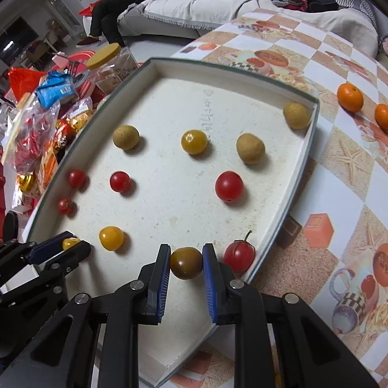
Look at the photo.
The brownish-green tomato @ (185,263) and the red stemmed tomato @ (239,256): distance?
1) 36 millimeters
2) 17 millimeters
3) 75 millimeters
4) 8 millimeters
1
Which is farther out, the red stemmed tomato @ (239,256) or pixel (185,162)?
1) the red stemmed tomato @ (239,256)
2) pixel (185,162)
2
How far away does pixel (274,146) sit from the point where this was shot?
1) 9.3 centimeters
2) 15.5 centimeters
2
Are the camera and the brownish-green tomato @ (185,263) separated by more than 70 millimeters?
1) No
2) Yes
2
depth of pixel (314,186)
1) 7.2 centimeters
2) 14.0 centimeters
2
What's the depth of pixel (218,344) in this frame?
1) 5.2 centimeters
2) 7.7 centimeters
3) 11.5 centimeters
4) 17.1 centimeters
3
